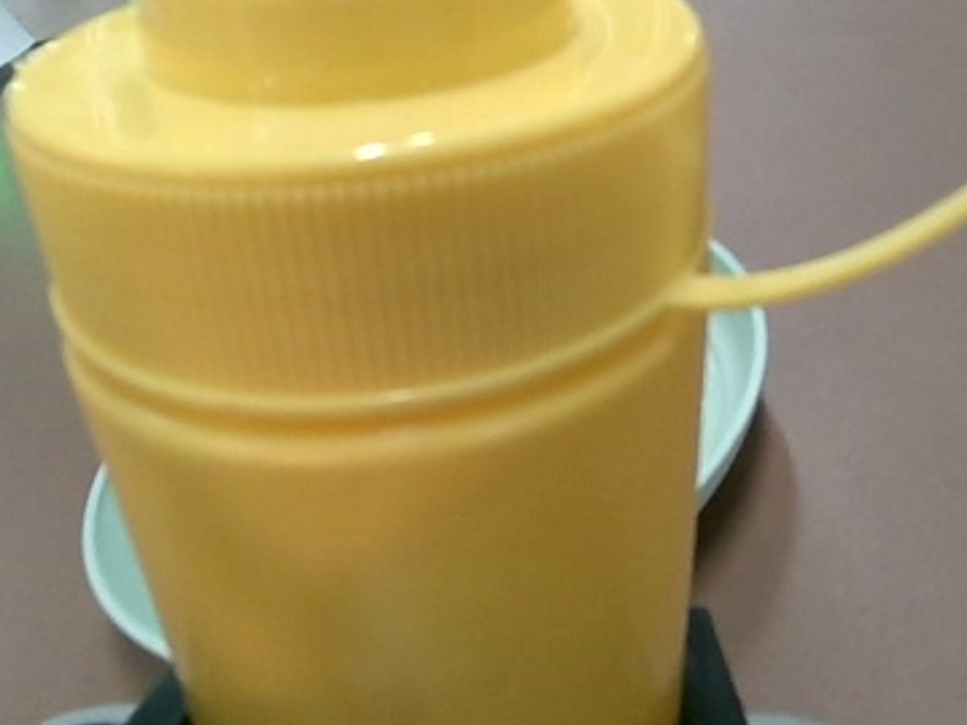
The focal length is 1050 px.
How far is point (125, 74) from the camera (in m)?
0.090
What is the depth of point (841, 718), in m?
0.206
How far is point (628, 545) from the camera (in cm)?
10.3
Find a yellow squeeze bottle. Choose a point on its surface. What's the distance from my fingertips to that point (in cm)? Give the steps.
Where the fingertips would meet: at (468, 656), depth ≈ 16.4 cm
Yellow squeeze bottle: at (364, 190), depth ≈ 7.8 cm
Ahead = object depth - fingertip depth = 7.8 - 16.4 = -8.6 cm
Right of the fingertips ≈ -0.2 cm
Down from the fingertips ≈ -6.6 cm
Distance = √(ahead² + right² + down²) = √((-8.6)² + (-0.2)² + (-6.6)²) = 10.8 cm
